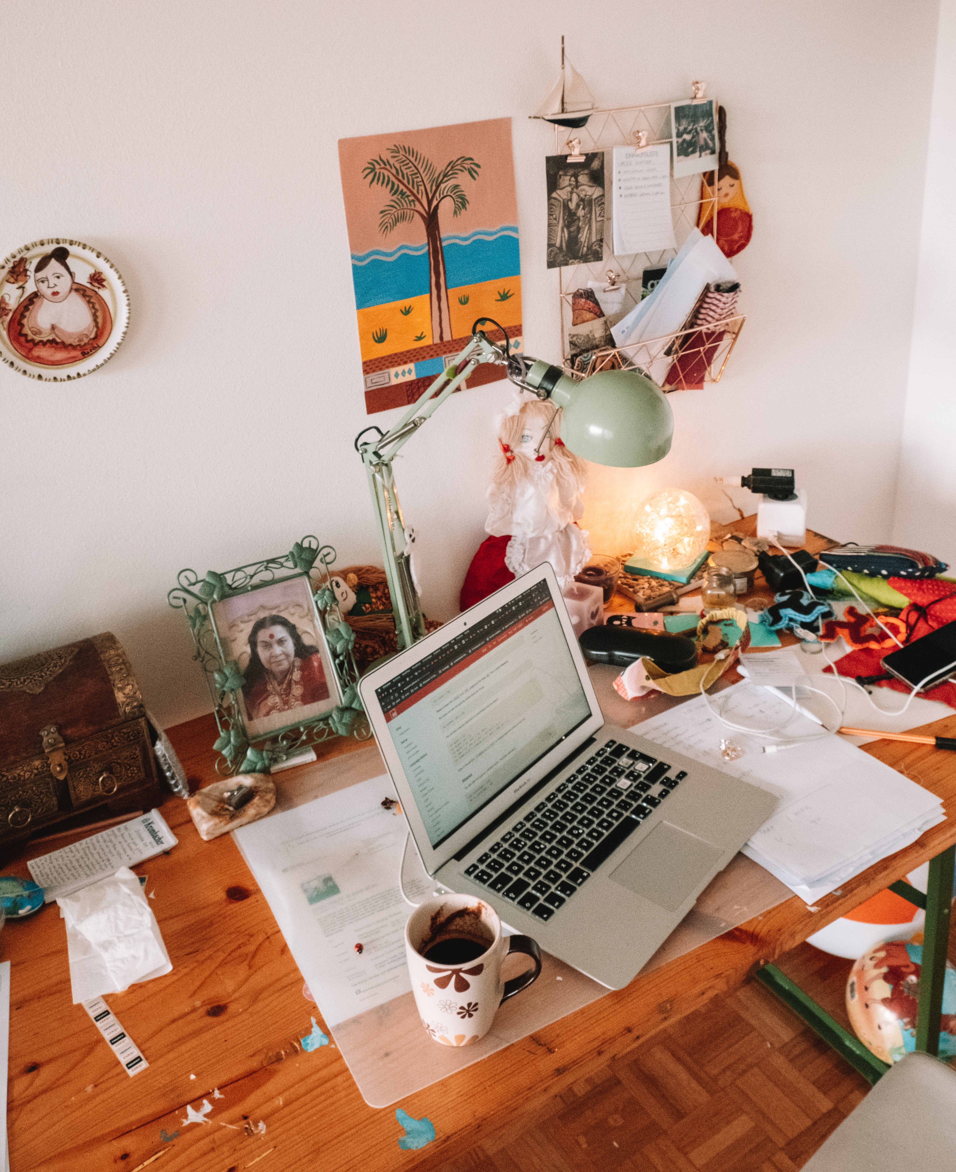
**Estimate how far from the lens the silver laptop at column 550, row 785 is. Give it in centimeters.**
130.4

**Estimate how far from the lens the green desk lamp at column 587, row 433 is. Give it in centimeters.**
124.3

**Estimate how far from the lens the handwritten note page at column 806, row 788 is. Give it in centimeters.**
130.7

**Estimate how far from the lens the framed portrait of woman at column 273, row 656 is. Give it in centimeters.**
142.5

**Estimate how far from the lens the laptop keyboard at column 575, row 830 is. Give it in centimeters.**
125.4

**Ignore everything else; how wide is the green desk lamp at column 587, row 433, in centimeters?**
18.2

